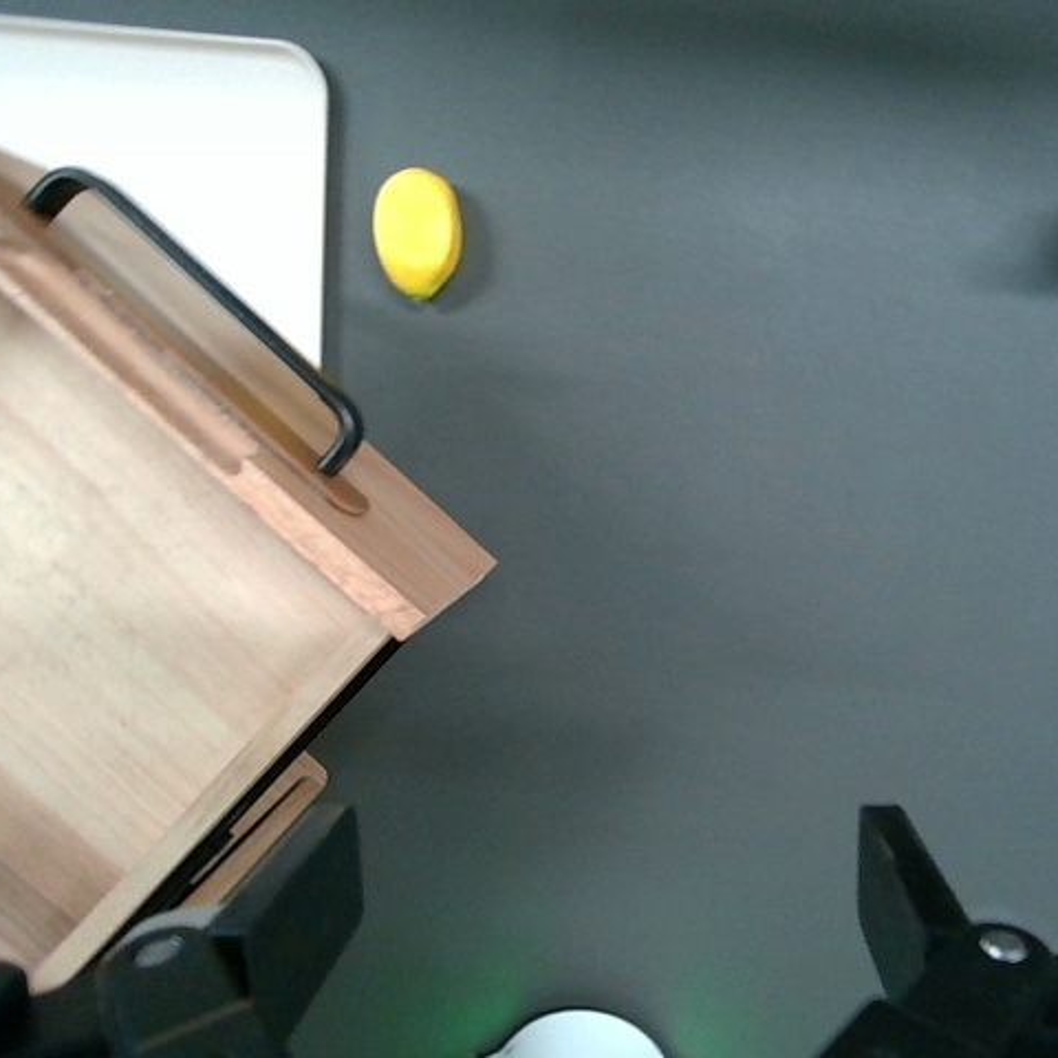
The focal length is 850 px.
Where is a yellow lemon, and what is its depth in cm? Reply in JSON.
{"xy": [415, 203], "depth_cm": 55.9}
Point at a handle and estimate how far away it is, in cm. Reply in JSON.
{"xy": [54, 192], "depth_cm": 30.7}
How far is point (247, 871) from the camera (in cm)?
53.4
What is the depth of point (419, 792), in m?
0.673
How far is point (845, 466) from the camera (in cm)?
62.2
